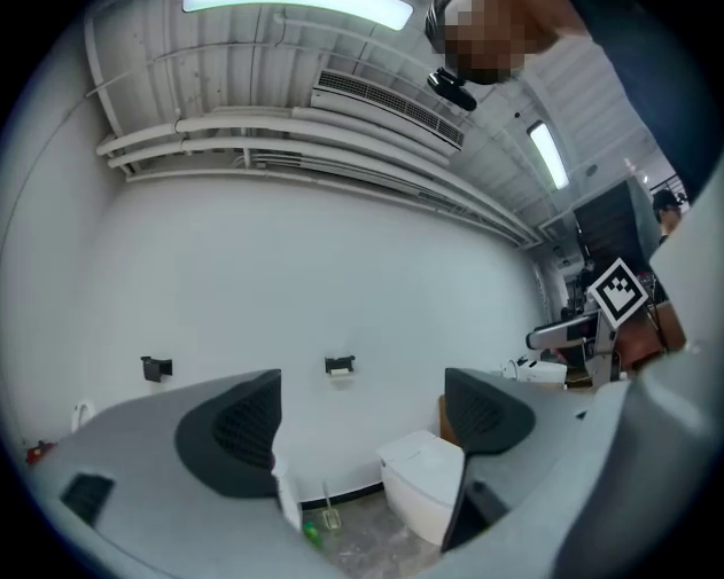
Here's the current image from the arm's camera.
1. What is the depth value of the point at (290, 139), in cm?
92.2 cm
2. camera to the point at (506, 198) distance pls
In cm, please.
189.9 cm
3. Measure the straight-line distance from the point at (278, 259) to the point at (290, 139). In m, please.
0.867 m
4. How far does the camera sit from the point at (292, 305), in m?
0.996 m
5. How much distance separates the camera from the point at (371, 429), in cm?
95.2 cm
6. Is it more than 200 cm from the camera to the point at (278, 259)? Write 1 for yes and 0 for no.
0
